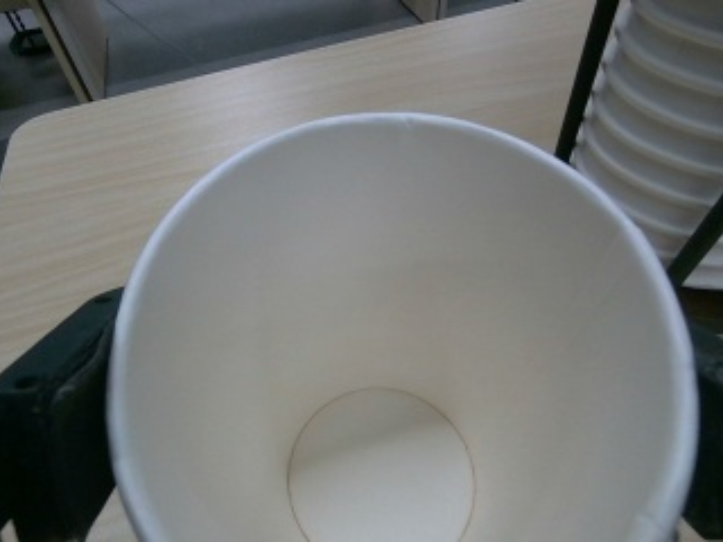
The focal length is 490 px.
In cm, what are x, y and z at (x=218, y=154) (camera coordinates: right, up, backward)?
(-8.2, 6.6, -27.3)

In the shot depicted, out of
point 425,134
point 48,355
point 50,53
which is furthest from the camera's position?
point 50,53

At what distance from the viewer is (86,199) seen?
0.822 feet

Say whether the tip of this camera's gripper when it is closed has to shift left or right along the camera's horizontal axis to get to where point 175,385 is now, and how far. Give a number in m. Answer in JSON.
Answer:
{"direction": "left", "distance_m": 0.031}

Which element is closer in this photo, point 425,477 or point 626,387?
point 626,387

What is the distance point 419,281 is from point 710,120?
0.335 ft

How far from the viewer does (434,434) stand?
14.4cm

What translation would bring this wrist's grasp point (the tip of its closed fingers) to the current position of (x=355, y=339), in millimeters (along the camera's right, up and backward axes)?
(-3, -11, -17)

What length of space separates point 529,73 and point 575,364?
0.907 ft

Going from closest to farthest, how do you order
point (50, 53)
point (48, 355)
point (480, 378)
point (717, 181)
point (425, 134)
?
point (48, 355)
point (425, 134)
point (480, 378)
point (717, 181)
point (50, 53)

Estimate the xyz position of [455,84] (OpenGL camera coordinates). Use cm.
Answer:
(5.8, 11.6, -30.9)

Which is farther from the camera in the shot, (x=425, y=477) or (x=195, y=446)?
(x=425, y=477)

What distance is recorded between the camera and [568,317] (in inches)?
3.39

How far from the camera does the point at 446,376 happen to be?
0.131 m

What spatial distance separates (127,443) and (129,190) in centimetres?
22.7

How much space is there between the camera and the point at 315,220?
96 mm

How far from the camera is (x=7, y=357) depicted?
0.189m

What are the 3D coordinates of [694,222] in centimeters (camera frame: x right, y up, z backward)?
(10.7, 1.6, -16.5)

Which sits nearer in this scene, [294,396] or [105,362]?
[105,362]

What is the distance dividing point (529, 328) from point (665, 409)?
0.033 meters

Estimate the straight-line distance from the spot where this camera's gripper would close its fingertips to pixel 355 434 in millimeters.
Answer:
54

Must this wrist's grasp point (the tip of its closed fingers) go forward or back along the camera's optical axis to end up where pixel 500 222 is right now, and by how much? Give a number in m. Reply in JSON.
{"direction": "back", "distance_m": 0.023}

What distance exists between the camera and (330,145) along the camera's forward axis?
88 mm

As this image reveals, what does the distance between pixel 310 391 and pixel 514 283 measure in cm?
7.2

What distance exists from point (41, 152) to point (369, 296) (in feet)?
0.875

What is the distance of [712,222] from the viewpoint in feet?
0.498

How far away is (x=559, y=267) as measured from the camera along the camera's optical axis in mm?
85
